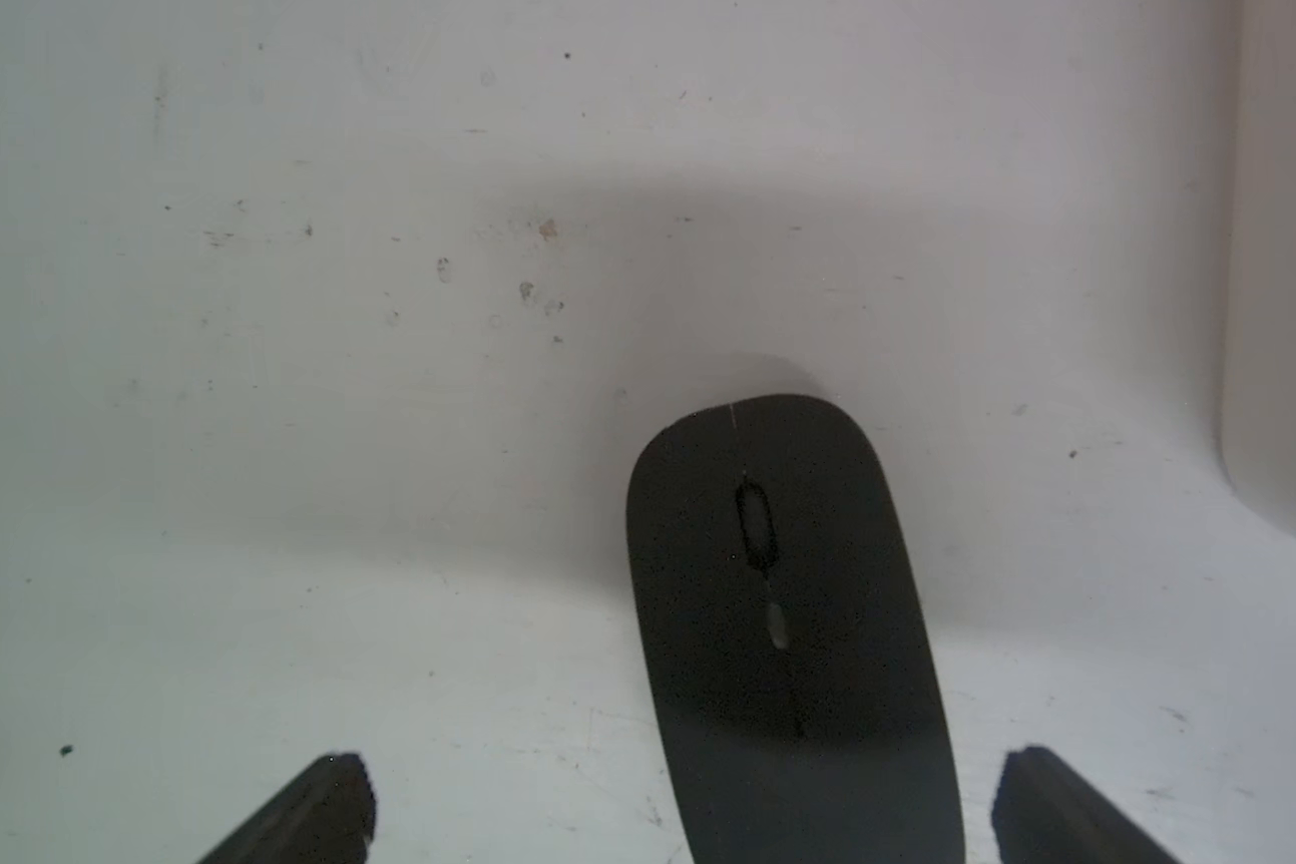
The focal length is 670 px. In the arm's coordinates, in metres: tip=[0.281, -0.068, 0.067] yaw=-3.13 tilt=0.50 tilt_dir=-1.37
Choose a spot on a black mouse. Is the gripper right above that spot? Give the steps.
Black mouse: at (781, 623)
Where the gripper would land: (711, 670)
Gap right in the picture: about 0.014 m
Gap up in the picture: about 0.009 m
Picture right, in the arm's axes = (cos(yaw), sin(yaw)) = (cos(-3.13), sin(-3.13)) = (-1.000, -0.012)
Picture up, in the arm's axes = (-sin(yaw), cos(yaw)) = (0.012, -1.000)
Move = gap right * picture right + gap up * picture up = 0.014 * (-1.000, -0.012) + 0.009 * (0.012, -1.000) = (-0.014, -0.009) m
New position = tip + move = (0.281, -0.068) + (-0.014, -0.009) = (0.267, -0.077) m
Distance to move = sqrt((-0.014)^2 + (-0.009)^2) = 0.017 m
Lined up (within 0.02 m)? 0.017 < 0.02, so yes
